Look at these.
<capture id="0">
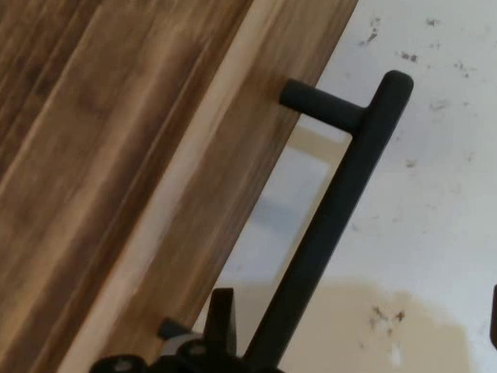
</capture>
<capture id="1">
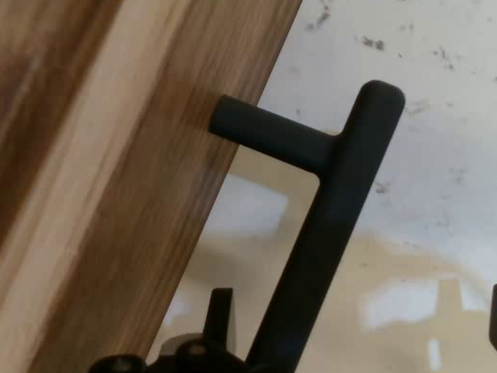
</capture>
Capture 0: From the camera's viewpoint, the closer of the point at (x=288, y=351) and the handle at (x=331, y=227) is the handle at (x=331, y=227).
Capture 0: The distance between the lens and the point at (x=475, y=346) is 298 millimeters.
